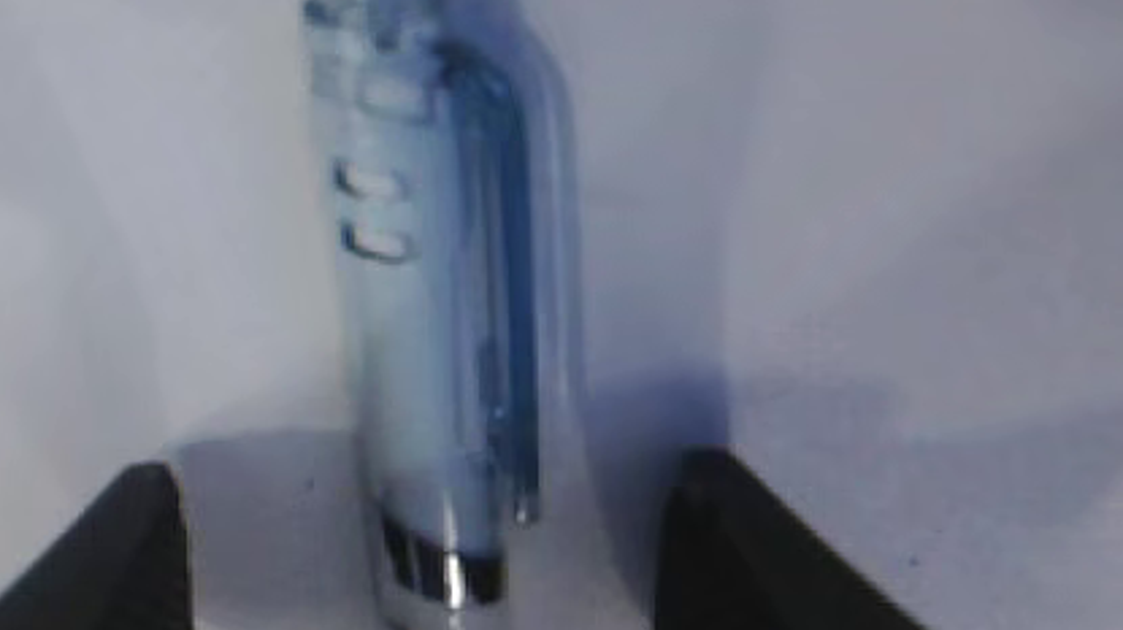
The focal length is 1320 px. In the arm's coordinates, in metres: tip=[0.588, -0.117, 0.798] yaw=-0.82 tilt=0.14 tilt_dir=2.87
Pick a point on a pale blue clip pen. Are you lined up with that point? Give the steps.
Pale blue clip pen: at (437, 436)
Spot straight below the gripper: (414, 498)
Offset right in the image ≈ 0.002 m
Offset up in the image ≈ 0.014 m
Image right, in the arm's axes = (cos(yaw), sin(yaw)) = (cos(-0.82), sin(-0.82)) = (0.682, -0.731)
Image up, in the arm's axes = (-sin(yaw), cos(yaw)) = (0.731, 0.682)
Move = offset right * image right + offset up * image up = 0.002 * (0.682, -0.731) + 0.014 * (0.731, 0.682) = (0.012, 0.008) m
Goal = tip + move = (0.588, -0.117) + (0.012, 0.008) = (0.600, -0.109) m
Length of the move = sqrt(0.012^2 + 0.008^2) = 0.014 m
Lined up (within 0.02 m)? 0.014 < 0.02, so yes
